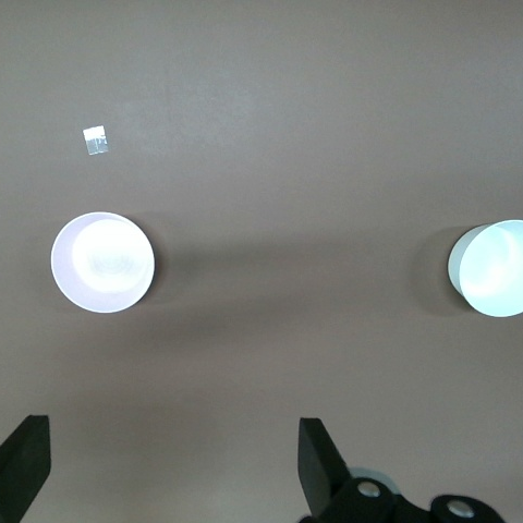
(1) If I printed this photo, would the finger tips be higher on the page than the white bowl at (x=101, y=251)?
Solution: No.
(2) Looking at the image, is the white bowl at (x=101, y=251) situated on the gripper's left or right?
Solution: My answer: left.
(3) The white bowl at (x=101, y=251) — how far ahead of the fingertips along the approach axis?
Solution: Close to 0.364 m.
